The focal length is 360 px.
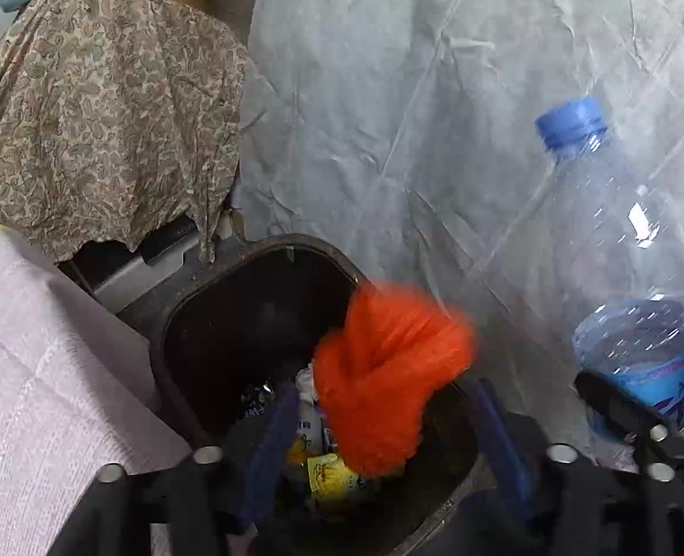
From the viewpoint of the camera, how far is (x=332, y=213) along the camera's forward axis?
502mm

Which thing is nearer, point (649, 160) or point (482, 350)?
point (649, 160)

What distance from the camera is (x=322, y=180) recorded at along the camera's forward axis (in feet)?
1.569

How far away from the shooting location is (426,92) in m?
0.305

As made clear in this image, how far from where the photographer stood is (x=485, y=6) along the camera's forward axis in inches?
8.72

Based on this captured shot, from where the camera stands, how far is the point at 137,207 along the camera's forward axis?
62.1 centimetres

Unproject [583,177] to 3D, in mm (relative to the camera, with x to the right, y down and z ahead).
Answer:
(89, -39, 109)

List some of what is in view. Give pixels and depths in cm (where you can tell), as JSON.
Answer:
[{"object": "bottle", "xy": [617, 264]}, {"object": "blurred orange foam net", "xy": [385, 374]}, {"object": "pale purple cloth", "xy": [6, 369]}, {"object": "black trash bin", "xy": [209, 310], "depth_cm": 35.0}, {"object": "white sheet", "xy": [471, 78], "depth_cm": 26.2}, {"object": "patterned cloth", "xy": [105, 94]}]

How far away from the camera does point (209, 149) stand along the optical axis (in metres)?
0.711

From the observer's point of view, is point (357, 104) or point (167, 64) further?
point (167, 64)

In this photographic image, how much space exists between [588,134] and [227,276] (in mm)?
317

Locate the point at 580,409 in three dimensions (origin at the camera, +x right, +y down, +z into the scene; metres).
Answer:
(0.243, 0.136, 0.292)

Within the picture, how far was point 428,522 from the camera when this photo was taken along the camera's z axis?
0.218 metres

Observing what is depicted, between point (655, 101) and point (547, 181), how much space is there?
0.120 metres

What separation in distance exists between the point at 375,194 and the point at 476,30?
0.233 m

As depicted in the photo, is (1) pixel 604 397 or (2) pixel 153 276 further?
(2) pixel 153 276

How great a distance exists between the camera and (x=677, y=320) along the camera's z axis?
97 mm

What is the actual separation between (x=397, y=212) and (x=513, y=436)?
0.367m
